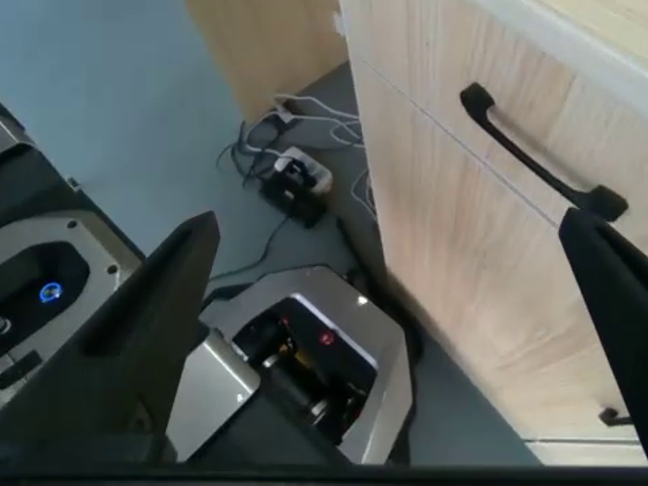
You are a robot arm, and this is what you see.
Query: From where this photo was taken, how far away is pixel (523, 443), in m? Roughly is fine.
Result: Approx. 0.98 m.
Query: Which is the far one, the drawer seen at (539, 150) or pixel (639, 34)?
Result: The drawer seen at (539, 150).
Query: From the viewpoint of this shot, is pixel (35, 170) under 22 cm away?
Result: No.
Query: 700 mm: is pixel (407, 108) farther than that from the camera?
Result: No.
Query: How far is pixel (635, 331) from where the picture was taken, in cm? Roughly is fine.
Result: Approx. 8 cm.
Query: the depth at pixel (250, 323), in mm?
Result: Approx. 967 mm.
